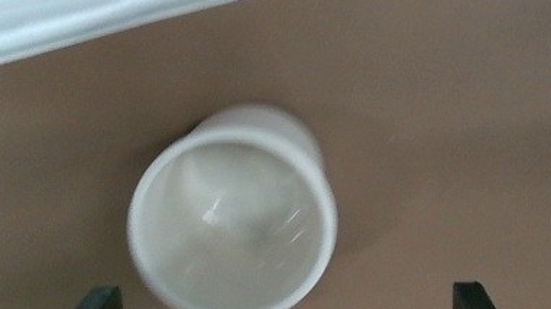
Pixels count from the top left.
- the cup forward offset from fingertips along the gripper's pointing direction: 6.5 inches
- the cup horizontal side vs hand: left
